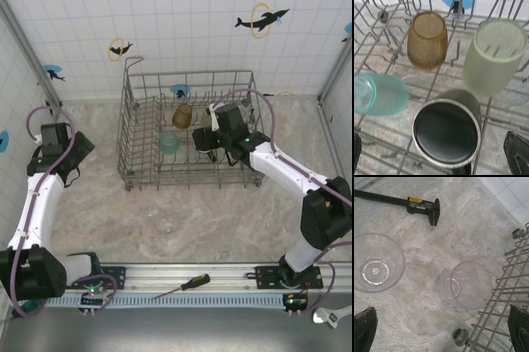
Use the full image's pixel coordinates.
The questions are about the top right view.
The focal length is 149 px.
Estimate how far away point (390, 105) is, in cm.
22.7
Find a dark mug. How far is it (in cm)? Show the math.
Location: (446, 131)
Edge pixels: (412, 128), (480, 134)
Span in the image = √((480 − 412)² + (134 − 128)²) = 68 px
Real span ≈ 7.7 cm
Distance from the camera = focal length × real span / span in the image = 149 × 7.7 / 68 = 16.9 cm
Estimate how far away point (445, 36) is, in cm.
22.3
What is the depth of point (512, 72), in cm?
18.3
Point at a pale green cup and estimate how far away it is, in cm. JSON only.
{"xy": [493, 57], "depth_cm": 16.2}
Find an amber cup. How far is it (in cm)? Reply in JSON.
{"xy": [427, 40], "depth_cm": 20.8}
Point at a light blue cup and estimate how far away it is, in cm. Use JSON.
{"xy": [374, 95], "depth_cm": 19.3}
